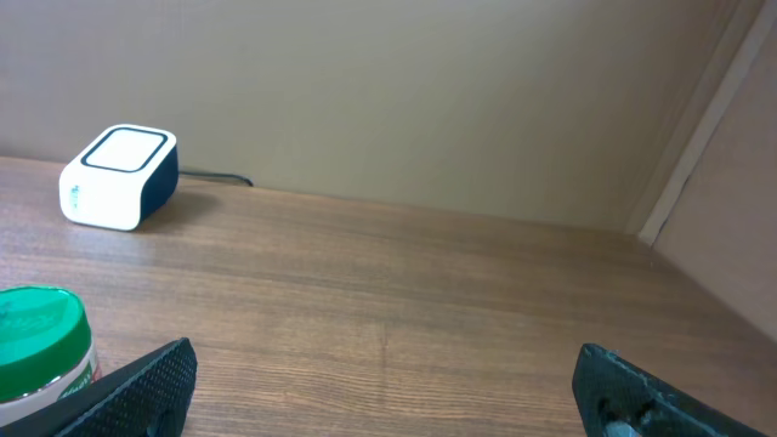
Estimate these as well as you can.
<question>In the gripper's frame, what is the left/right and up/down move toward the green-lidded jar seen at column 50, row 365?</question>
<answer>left 17.5 centimeters, down 8.4 centimeters</answer>
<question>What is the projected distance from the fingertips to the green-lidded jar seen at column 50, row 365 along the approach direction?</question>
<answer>approx. 8.0 centimeters</answer>
